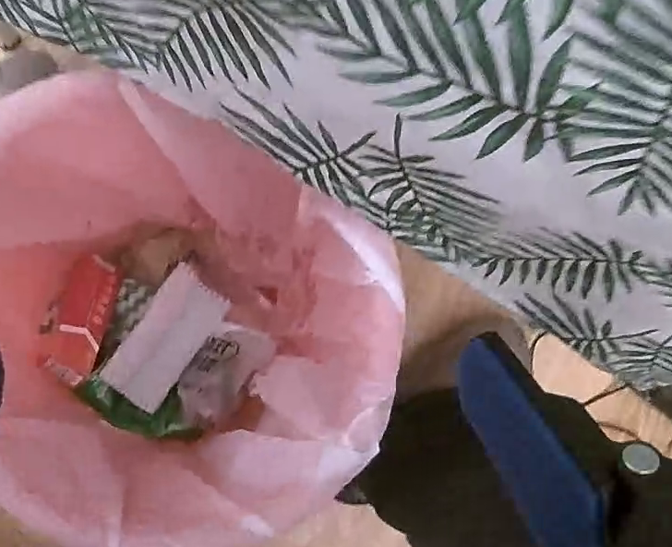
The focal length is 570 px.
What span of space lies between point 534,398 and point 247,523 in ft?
0.85

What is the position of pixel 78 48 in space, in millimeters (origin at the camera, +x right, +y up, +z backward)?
(-138, 121, -268)

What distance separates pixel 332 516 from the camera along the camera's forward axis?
1.936 feet

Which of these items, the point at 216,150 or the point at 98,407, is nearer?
the point at 216,150

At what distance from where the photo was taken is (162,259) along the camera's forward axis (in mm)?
517

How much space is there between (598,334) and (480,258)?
0.10m

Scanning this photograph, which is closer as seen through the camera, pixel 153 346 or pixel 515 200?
pixel 515 200

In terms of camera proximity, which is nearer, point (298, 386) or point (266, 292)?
point (298, 386)

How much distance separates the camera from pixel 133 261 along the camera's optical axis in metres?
0.52

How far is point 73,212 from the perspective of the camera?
1.368 feet

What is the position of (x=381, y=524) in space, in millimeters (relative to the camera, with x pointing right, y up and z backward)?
(61, -283, -600)

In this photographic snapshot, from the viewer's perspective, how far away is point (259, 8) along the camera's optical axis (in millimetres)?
194

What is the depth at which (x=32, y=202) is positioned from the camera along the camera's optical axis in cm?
36.4

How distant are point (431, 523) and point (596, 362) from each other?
0.15m

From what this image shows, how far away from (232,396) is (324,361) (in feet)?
0.40

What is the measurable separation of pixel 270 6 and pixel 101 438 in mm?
351

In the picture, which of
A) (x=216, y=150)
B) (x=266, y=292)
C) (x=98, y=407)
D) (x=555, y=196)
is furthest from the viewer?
(x=266, y=292)

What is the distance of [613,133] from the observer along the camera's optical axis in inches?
6.49

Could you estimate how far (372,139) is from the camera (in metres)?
0.25

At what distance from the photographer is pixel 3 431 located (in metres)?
0.30

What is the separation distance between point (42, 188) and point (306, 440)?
25.4cm

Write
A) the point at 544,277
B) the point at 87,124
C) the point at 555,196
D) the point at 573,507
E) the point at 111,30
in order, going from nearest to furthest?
the point at 573,507 < the point at 555,196 < the point at 111,30 < the point at 544,277 < the point at 87,124

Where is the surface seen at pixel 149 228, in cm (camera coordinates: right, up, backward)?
(-17.4, 4.0, -51.1)
